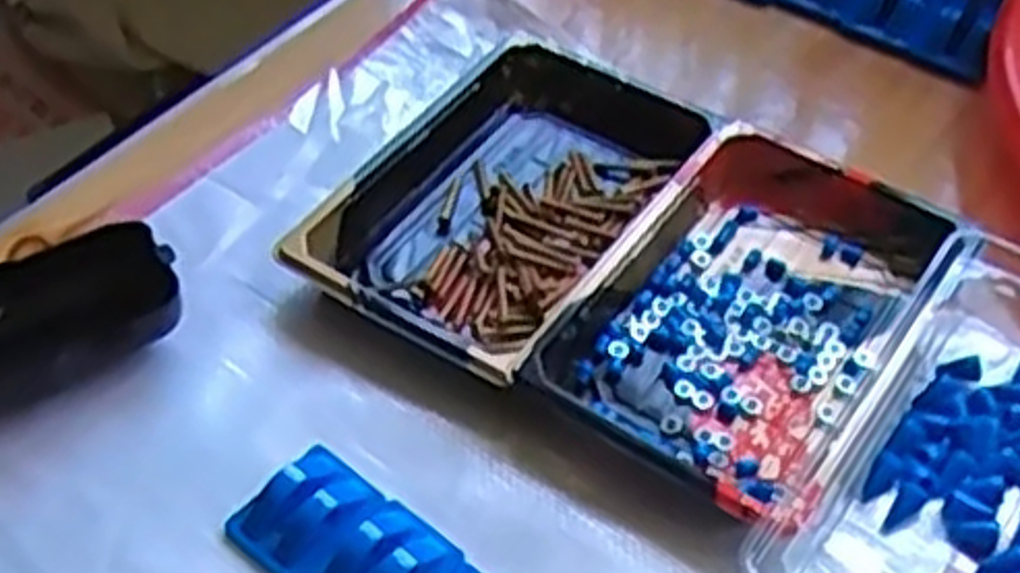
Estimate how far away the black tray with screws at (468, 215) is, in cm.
50.4
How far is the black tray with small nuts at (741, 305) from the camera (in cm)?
46.1
